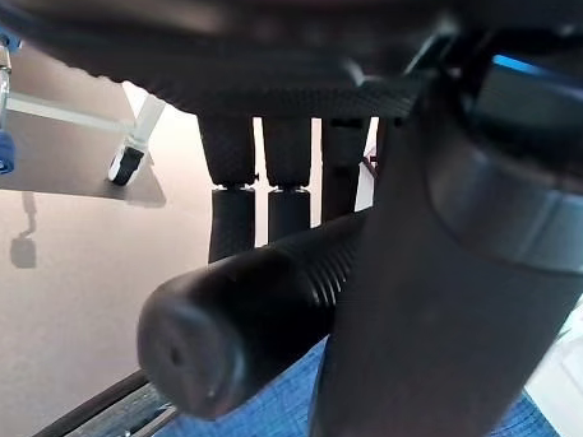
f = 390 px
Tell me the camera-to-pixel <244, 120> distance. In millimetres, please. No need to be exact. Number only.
123
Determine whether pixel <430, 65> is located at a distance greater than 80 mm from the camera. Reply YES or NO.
NO
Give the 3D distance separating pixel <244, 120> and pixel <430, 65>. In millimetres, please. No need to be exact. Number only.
79
